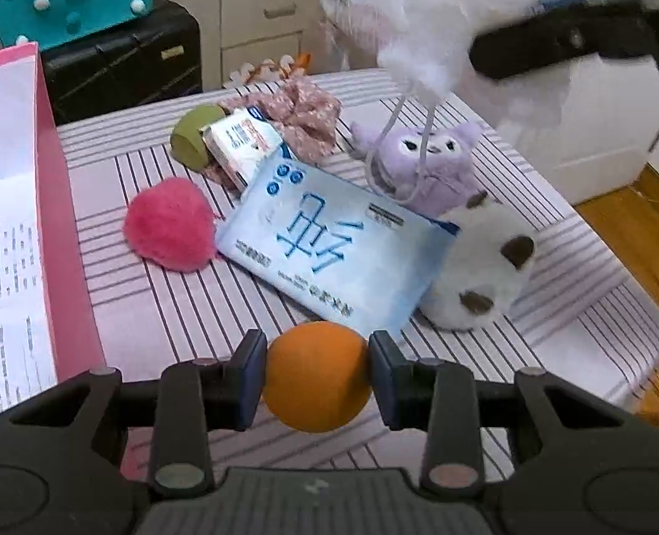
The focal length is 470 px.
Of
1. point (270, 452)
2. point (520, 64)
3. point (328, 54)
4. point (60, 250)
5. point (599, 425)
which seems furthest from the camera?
point (328, 54)

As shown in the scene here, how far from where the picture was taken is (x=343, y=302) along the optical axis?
0.816 ft

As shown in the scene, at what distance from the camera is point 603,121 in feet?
3.39

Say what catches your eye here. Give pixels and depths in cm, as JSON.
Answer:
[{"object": "orange ball", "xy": [317, 376], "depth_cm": 14.0}, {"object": "black suitcase", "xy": [128, 60], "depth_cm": 72.1}]

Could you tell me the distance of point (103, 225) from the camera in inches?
11.25

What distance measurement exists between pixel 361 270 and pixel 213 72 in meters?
1.05

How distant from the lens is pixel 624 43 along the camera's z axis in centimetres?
9.5

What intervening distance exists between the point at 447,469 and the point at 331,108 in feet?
1.02

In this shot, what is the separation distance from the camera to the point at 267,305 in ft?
0.88

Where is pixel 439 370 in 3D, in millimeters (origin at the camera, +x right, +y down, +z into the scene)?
(25, 23, 102)

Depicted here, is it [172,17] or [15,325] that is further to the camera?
[172,17]

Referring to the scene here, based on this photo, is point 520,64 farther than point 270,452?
No

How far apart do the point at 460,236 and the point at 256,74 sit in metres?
1.08

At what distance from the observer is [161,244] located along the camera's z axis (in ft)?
0.84

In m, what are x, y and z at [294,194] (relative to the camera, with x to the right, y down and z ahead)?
(-0.020, -0.042, 0.265)

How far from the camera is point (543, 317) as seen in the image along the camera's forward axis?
288 millimetres

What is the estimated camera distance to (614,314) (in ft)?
0.98

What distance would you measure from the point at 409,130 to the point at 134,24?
25.85 inches
